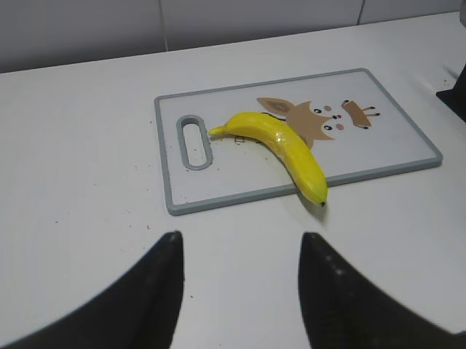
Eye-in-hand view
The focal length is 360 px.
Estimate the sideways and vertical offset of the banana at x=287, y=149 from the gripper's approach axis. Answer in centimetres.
The gripper should go 6.4 centimetres right and 7.1 centimetres down.
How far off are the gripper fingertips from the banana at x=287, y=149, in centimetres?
34.0 centimetres away.
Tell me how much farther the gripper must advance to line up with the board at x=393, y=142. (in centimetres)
Still 38.3 centimetres.
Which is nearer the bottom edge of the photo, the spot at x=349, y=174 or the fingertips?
The fingertips are nearer the bottom of the photo than the spot at x=349, y=174.
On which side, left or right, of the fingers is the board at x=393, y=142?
I'd say right.
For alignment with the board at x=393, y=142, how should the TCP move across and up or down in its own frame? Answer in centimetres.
The sideways and vertical offset from the gripper's axis to the board at x=393, y=142 is 21.9 centimetres right and 7.9 centimetres down.
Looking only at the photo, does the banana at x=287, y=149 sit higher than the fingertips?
Yes.
